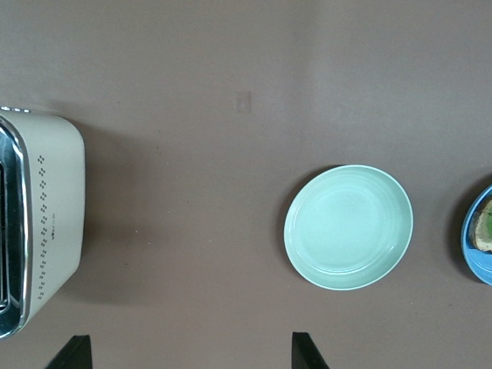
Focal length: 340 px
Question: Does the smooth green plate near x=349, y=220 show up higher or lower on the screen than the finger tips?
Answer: higher

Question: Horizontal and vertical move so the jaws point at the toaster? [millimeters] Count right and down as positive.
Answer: -184, -95

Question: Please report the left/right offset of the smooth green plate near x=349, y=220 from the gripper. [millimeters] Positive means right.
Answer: 217

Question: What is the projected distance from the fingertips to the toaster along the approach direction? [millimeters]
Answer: 161

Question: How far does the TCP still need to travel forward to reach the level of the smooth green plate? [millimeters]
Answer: 363

